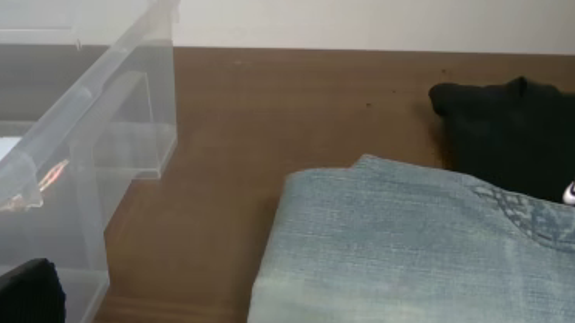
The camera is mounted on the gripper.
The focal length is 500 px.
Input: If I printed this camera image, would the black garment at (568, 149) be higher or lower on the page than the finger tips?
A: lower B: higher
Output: B
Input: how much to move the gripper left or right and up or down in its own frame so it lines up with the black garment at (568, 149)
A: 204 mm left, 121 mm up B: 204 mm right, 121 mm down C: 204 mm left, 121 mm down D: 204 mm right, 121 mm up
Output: B
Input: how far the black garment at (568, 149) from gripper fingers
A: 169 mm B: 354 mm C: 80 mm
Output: B
